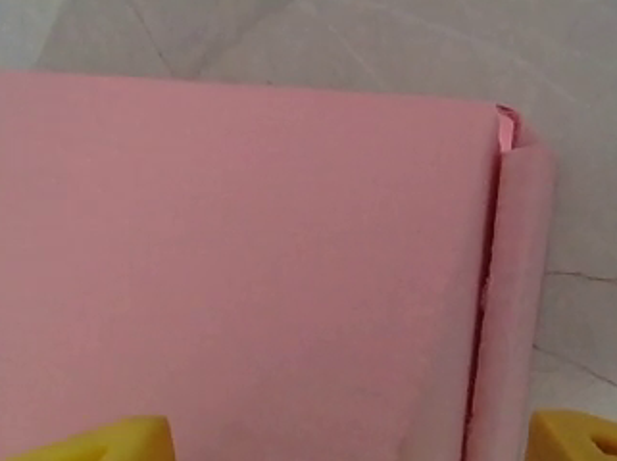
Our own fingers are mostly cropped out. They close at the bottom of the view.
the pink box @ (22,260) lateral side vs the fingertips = left
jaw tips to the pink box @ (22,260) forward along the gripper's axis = 0.04 meters
